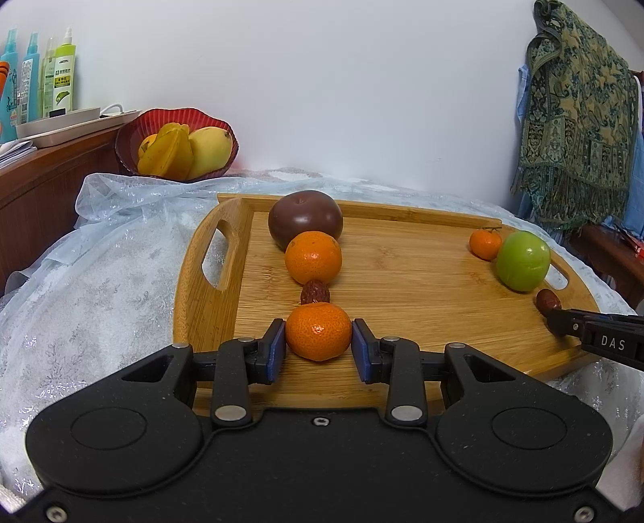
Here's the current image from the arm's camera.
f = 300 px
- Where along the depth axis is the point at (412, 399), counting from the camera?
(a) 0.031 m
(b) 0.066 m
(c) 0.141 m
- (b) 0.066 m
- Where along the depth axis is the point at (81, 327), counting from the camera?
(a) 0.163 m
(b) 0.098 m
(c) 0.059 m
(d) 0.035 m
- (a) 0.163 m
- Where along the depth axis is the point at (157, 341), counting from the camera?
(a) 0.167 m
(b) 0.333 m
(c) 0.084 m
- (a) 0.167 m
